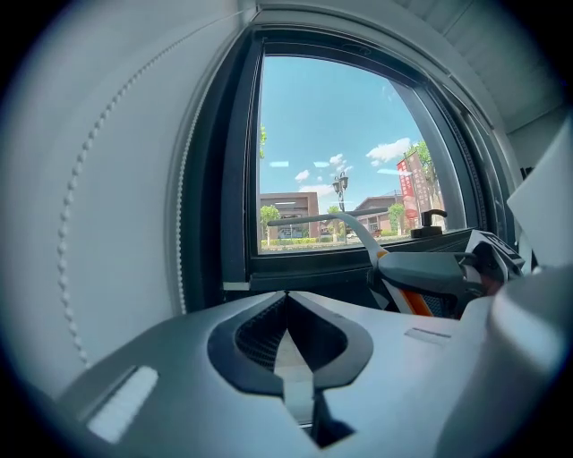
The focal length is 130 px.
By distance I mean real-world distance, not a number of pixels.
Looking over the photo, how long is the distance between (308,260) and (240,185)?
13.2 centimetres

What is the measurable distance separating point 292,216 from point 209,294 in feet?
0.52

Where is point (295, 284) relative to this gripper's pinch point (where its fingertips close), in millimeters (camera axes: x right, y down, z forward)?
(3, 18, 50)

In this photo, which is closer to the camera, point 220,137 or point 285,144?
point 220,137

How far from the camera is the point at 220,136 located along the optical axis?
156 mm

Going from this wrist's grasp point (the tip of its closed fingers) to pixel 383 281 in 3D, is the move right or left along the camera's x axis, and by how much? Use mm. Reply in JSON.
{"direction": "right", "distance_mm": 76}

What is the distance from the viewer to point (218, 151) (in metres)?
0.15

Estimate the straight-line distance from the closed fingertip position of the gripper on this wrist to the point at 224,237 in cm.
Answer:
9.8

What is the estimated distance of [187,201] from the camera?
0.13 m

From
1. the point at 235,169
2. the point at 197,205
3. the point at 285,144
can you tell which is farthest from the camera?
the point at 285,144

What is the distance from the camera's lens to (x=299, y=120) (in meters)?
0.24

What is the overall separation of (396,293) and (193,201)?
0.689 feet

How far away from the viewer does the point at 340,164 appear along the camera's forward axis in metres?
0.24

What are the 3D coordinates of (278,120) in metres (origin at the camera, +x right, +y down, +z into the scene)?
(-0.014, -0.214, 0.232)

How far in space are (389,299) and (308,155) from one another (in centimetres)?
24.5

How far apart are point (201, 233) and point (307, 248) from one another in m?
0.15

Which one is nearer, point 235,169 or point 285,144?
point 235,169

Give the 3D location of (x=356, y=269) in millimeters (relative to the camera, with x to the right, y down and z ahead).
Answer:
(98, 60, 170)

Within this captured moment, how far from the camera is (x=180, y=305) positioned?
10.9 centimetres

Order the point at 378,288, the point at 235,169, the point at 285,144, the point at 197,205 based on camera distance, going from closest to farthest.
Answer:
the point at 378,288 < the point at 197,205 < the point at 235,169 < the point at 285,144

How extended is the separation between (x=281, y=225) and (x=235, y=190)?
0.291ft

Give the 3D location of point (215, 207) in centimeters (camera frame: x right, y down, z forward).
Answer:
(-8.5, -2.3, 15.2)

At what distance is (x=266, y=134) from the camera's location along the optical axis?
224 millimetres

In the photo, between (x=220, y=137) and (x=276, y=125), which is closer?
(x=220, y=137)

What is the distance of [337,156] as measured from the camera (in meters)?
0.24

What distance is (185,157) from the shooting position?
12.4cm
